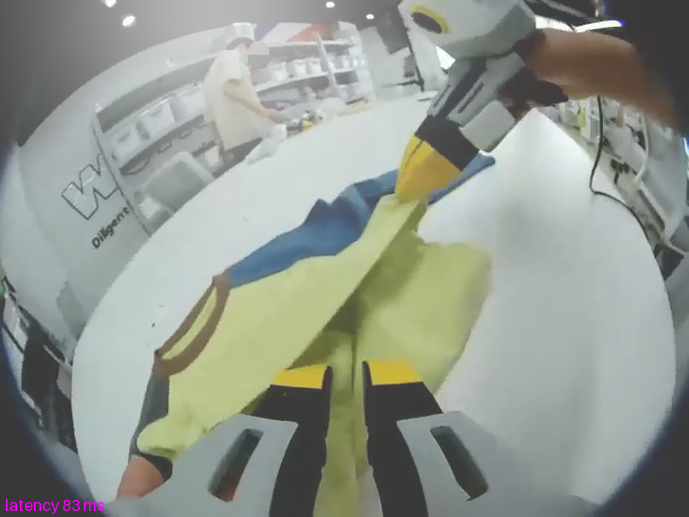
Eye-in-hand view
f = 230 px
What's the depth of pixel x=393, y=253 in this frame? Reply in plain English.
16.8 cm from the camera.

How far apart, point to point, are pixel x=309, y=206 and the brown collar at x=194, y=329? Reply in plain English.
I get 21.8 cm.

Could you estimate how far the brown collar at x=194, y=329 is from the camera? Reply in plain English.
The camera is 19.3 cm from the brown collar at x=194, y=329.

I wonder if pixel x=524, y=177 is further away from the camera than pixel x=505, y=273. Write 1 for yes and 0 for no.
1

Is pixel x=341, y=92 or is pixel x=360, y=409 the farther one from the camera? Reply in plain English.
I'd go with pixel x=341, y=92.

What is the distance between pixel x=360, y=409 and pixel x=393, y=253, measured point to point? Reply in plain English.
11.0 cm

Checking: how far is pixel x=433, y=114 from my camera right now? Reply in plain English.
Approximately 13.4 cm.

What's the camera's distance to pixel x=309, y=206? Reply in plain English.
Roughly 31.2 cm from the viewpoint.

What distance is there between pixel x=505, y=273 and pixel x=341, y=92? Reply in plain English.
410.1 cm

